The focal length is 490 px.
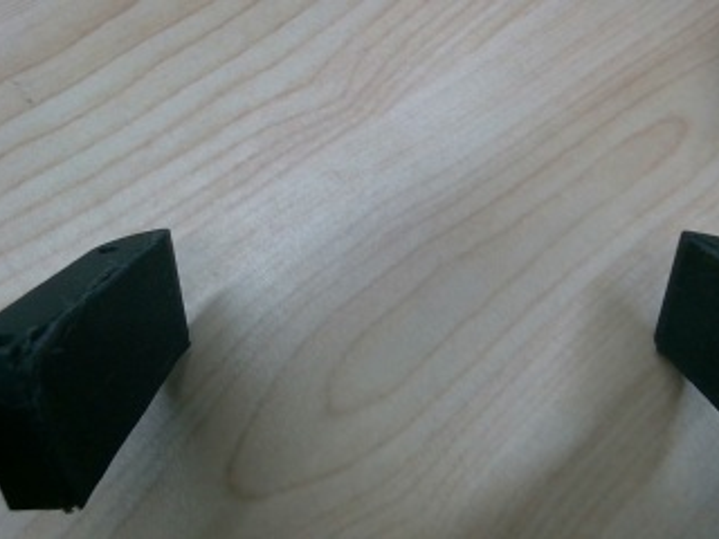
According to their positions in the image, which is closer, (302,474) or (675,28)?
(302,474)

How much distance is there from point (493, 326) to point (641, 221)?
0.134 ft

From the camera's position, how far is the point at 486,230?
0.102 m

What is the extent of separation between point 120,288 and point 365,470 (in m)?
0.051

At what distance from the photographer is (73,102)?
122 millimetres

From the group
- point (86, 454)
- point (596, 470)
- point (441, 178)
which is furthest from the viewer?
point (441, 178)

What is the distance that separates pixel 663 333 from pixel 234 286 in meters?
0.084

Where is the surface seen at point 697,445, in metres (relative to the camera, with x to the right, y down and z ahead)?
(0.061, 0.032, 0.084)

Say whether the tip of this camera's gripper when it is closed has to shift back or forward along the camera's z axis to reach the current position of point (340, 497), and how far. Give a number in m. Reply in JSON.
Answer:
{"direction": "back", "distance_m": 0.022}

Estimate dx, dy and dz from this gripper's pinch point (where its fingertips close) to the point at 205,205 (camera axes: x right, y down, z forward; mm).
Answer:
(-45, -9, 1)

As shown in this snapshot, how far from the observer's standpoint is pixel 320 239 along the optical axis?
0.104m

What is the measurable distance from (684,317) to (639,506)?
0.034 m

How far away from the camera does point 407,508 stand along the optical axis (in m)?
0.084

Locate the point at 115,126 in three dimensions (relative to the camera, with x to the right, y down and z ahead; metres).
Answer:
(-0.057, -0.034, 0.118)

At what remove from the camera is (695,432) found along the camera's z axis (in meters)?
0.085

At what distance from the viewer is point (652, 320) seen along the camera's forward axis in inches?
3.66

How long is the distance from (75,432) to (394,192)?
72mm

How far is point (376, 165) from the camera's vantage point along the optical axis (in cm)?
10.9

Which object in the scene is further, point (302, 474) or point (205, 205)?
point (205, 205)

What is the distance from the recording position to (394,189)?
10.7cm

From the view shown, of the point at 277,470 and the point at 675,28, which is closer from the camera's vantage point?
the point at 277,470

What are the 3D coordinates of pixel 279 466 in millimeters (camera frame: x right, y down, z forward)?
(-14, 35, 88)

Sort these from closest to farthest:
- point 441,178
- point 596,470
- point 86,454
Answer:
point 86,454 < point 596,470 < point 441,178

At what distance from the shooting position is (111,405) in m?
0.067

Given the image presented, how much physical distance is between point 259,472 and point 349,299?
3.6cm

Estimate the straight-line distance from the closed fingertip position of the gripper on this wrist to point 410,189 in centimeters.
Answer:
1.3

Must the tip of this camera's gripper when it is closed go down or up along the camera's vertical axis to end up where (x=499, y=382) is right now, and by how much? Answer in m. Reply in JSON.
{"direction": "down", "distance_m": 0.026}
